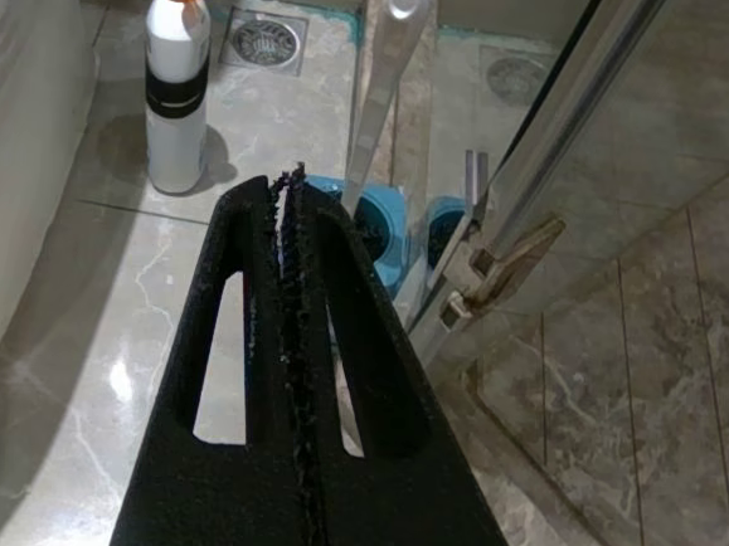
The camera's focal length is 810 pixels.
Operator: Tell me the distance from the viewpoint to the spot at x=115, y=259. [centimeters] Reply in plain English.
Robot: The spot at x=115, y=259 appears at a camera distance of 81.6 cm.
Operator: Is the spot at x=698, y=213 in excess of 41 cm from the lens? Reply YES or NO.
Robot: YES.
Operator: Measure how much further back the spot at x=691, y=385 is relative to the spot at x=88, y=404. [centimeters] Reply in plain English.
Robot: Subtracting the depth of the spot at x=88, y=404 from that of the spot at x=691, y=385 gives 13.0 cm.
